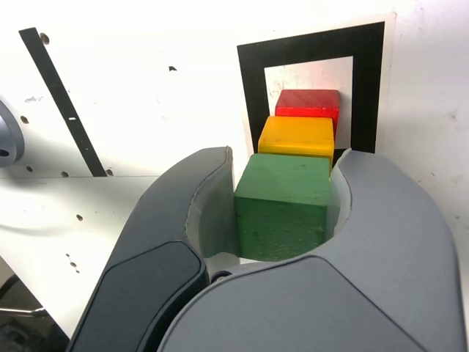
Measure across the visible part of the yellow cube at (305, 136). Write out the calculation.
Actual size ≈ 4.1 cm
Edges: (263, 129), (333, 142)
Apparent size = √((333 - 263)² + (142 - 129)²) = 71 px
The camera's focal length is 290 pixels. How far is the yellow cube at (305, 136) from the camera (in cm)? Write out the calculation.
Distance from the camera = focal length × actual size / apparent size = 290 × 4.1 / 71 = 16.7 cm
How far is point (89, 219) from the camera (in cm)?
36.5
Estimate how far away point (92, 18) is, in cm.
22.5
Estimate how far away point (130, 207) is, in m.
0.334
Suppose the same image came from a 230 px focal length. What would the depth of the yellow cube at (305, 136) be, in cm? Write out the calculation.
Distance from the camera = focal length × actual size / apparent size = 230 × 4.1 / 71 = 13.3 cm
